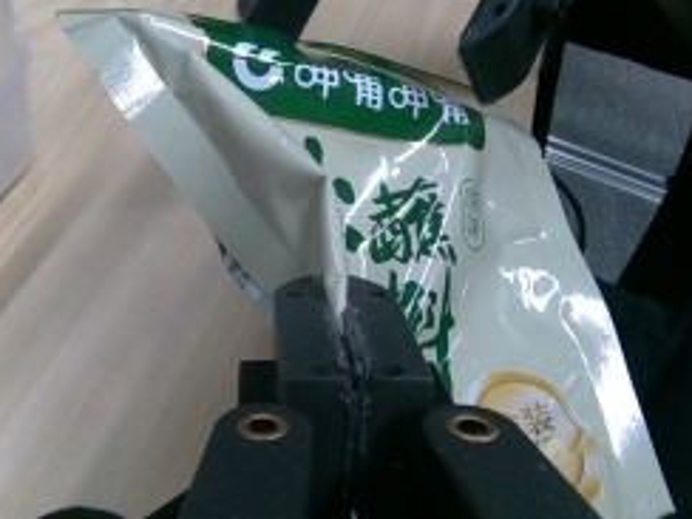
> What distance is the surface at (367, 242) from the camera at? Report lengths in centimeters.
13.0 cm, roughly.
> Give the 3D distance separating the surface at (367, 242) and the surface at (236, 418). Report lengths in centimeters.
About 6.4 cm.
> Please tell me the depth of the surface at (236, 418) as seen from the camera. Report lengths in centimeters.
About 7.2 cm.
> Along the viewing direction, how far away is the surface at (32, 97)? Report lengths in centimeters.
26.9 cm, roughly.
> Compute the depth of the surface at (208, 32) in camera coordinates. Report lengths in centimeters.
Looks like 11.8 cm.
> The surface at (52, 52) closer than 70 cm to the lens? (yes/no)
Yes
